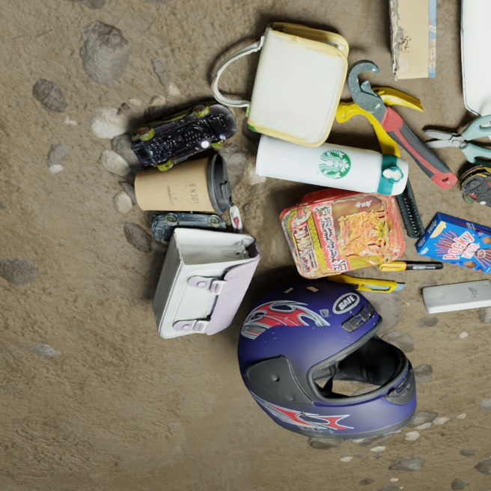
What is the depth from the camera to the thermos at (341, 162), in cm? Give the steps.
Opposite edges: (256, 153), (407, 178)
True span across the view: about 23.0 cm
Span in pixels = sqrt((407 - 256)^2 + (178 - 153)^2) = 153 px
Focal length: about 690 px
Distance = focal length * true span / span in pixels = 690 * 23.0 / 153 = 103.7 cm
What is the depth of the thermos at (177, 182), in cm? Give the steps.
Opposite edges: (136, 199), (228, 182)
True span across the view: about 14.3 cm
Span in pixels = sqrt((228 - 136)^2 + (199 - 182)^2) = 94 px
Distance = focal length * true span / span in pixels = 690 * 14.3 / 94 = 105.0 cm
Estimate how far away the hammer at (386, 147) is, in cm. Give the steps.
Opposite edges: (340, 102), (422, 233)
True span across the view: about 24.8 cm
Span in pixels = sqrt((422 - 340)^2 + (233 - 102)^2) = 155 px
Distance = focal length * true span / span in pixels = 690 * 24.8 / 155 = 110.4 cm
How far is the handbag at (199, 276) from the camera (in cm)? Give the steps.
Opposite edges: (206, 229), (206, 334)
True span across the view: about 17.8 cm
Span in pixels = 334 - 229 = 105 px
Distance = focal length * true span / span in pixels = 690 * 17.8 / 105 = 117.0 cm
